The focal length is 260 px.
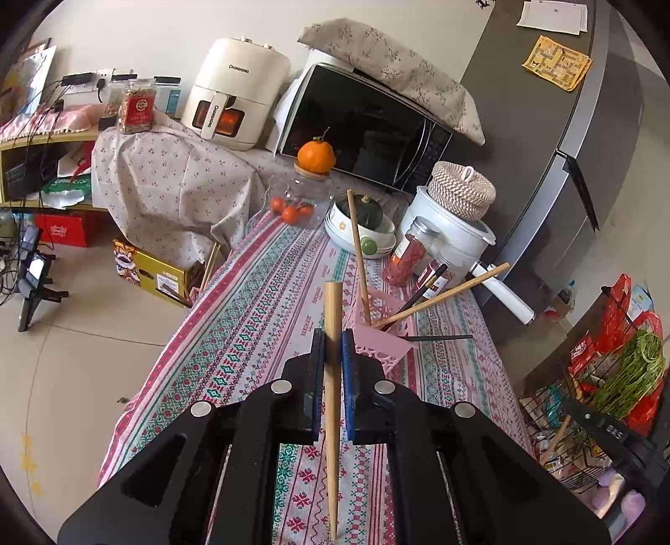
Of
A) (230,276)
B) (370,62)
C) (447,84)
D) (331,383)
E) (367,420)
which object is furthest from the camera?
(447,84)

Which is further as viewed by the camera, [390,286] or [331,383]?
[390,286]

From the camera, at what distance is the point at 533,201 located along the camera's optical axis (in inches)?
22.13

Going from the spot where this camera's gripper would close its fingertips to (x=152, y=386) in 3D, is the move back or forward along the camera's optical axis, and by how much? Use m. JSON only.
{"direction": "forward", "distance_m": 0.066}

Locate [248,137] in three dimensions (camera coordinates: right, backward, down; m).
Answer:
(-0.231, -0.595, -0.364)

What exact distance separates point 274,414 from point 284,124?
62.7 centimetres

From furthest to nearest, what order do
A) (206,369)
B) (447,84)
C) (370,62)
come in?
(447,84) > (370,62) > (206,369)

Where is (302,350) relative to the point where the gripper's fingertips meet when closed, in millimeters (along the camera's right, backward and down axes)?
(-43, -197, 66)

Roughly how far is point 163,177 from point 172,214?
107 millimetres

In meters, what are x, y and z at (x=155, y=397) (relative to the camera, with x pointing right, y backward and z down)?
(-0.177, -0.188, 0.122)

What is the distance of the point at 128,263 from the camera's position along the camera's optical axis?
22.32 inches

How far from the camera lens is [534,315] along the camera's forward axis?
48.7 cm

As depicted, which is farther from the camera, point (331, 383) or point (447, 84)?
point (447, 84)

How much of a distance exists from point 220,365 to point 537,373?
4.420ft

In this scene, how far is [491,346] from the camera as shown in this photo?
0.507 m

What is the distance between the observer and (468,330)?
1.700 feet

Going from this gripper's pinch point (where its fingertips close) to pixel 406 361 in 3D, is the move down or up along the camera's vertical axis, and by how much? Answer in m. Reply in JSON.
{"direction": "down", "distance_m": 0.104}

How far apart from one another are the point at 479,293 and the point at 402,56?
0.716 m

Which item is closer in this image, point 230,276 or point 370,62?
point 230,276

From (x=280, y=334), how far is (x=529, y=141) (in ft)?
2.839

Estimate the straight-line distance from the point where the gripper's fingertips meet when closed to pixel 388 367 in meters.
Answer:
0.190

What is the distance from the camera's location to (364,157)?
0.645m

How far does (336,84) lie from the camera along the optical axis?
19.18 inches

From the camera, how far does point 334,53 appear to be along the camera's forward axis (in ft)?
1.317

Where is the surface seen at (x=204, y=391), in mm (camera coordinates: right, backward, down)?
(-137, -227, 123)

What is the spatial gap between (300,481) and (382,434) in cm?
20.4

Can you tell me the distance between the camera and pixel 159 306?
0.609m
